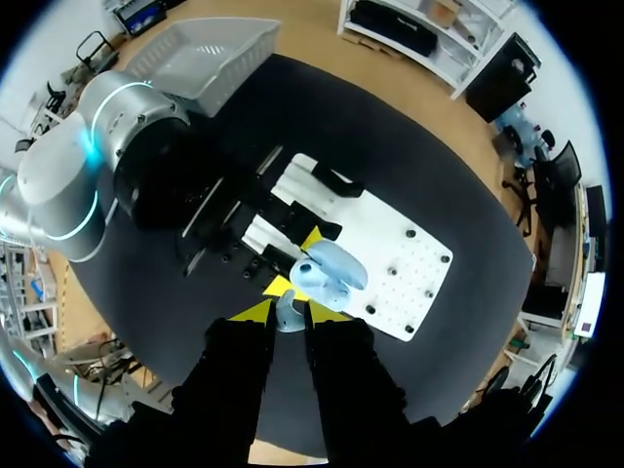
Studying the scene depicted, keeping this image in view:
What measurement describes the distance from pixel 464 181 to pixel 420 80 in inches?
60.60

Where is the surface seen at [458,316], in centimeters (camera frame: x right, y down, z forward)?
(28.4, 15.7, 25.8)

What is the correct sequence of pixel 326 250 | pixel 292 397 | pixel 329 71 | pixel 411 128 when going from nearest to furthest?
1. pixel 326 250
2. pixel 292 397
3. pixel 411 128
4. pixel 329 71

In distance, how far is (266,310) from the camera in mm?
90

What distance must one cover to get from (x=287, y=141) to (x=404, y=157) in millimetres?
185

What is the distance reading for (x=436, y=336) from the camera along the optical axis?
0.840 ft

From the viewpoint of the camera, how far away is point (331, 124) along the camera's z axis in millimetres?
290

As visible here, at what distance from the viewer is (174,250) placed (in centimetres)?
27.0

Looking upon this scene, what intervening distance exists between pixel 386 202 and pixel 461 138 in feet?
4.842

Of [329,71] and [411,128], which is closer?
[411,128]

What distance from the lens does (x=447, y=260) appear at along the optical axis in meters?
0.257

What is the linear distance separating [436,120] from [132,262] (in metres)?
1.721

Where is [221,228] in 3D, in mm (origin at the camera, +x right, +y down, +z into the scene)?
(-59, 1, 152)

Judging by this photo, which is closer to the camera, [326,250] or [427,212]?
[326,250]

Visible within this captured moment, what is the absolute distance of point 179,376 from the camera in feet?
0.818

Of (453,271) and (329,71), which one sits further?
(329,71)

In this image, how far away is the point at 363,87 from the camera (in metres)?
1.113

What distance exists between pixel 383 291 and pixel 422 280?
0.068 meters

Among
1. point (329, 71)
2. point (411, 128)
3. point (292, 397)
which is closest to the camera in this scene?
point (292, 397)

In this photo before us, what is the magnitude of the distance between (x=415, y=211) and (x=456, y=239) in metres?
0.098

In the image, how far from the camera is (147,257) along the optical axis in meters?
0.268

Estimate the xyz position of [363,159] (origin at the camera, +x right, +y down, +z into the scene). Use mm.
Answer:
(95, -101, 284)

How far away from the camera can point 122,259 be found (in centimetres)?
26.8
